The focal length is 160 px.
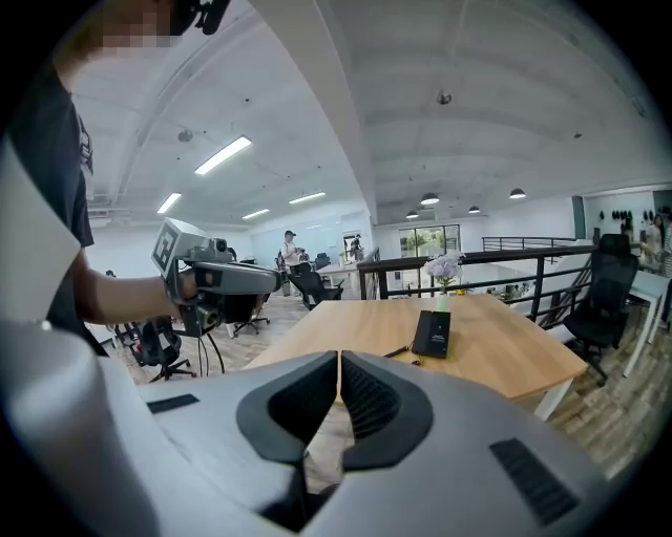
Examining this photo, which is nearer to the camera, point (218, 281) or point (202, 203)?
point (218, 281)

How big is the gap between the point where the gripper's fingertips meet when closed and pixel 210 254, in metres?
0.206

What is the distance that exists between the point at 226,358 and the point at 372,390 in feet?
7.941

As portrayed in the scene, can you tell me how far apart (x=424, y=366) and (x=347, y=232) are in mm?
5306

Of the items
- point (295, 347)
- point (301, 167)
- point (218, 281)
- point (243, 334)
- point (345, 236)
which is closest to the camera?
point (218, 281)

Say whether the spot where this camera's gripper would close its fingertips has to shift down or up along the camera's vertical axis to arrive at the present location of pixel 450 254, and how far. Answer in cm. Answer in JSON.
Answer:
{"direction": "up", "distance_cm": 12.9}

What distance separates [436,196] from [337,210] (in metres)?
3.161

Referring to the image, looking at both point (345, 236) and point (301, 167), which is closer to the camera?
point (301, 167)

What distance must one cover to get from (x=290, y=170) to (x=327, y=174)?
3.430ft

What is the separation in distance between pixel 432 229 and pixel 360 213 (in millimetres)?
3221

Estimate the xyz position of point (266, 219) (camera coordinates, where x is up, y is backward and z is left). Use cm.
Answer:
(206.9, -573.1, 284.5)

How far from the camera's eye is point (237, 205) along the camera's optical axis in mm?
4756

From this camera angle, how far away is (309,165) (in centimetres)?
364.1

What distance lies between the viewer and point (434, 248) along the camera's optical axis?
236.48 inches

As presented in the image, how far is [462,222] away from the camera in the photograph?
18.632 feet

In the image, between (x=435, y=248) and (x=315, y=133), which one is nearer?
(x=315, y=133)

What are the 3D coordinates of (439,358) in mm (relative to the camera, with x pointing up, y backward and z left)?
(-285, -437, -334)

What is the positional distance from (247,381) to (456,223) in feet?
25.955

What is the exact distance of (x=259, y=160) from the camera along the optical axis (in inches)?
119.17

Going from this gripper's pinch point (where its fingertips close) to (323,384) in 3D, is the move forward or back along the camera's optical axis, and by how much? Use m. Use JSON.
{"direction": "back", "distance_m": 0.024}

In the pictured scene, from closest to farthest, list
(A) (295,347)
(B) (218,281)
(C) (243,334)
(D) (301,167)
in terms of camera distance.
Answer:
1. (B) (218,281)
2. (A) (295,347)
3. (C) (243,334)
4. (D) (301,167)

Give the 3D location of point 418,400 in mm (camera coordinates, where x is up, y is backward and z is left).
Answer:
(-48, -46, -30)

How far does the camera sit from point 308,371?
0.244 feet

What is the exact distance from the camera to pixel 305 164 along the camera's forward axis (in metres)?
3.562

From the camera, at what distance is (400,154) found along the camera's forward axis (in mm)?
3295

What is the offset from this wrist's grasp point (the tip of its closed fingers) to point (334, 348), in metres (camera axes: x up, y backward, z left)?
(-0.259, -0.502, 0.011)

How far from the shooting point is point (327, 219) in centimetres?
541.5
